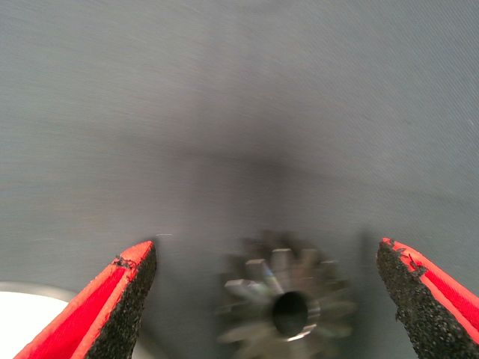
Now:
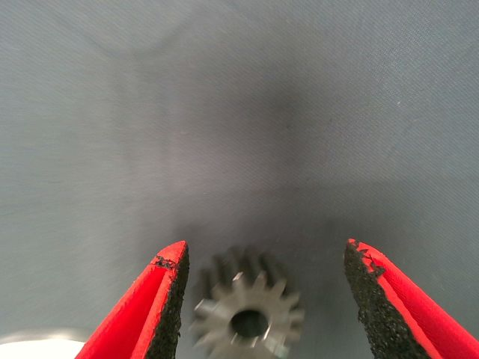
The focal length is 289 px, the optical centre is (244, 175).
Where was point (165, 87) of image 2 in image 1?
[247, 56]
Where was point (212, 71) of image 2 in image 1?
[292, 53]
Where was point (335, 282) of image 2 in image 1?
[363, 291]
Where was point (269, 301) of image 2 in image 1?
[309, 283]
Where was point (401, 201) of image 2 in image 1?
[435, 219]
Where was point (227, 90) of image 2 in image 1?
[301, 74]
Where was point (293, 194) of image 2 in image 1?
[339, 186]
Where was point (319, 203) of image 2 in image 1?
[362, 202]
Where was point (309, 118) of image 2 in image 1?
[366, 118]
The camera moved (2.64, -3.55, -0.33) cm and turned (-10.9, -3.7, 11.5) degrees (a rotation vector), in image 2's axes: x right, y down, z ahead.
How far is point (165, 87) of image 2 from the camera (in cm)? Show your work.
In image 1: (247, 56)
Lens distortion: small
Corrected for the turn = (247, 56) rotated by (10.9, 3.7, -11.5) degrees = (235, -14)
Parallax in y = -14 − 87 = -101 px
Pixels from centre = -14 − 175 = -189 px
Depth = (focal length × move down − pixels from centre × move ahead) / parallax = (289 × (-3.55) − (-189) × (-0.33)) / (-101) = (-1025.95 − 62.37) / (-101) = -1088.32 / (-101) = 10.8 cm
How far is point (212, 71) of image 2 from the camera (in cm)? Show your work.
In image 1: (292, 53)
Lens distortion: small
Corrected for the turn = (292, 53) rotated by (10.9, 3.7, -11.5) degrees = (283, -30)
Parallax in y = -30 − 71 = -101 px
Pixels from centre = -30 − 175 = -205 px
Depth = (focal length × move down − pixels from centre × move ahead) / parallax = (289 × (-3.55) − (-205) × (-0.33)) / (-101) = (-1025.95 − 67.65) / (-101) = -1093.6 / (-101) = 10.8 cm
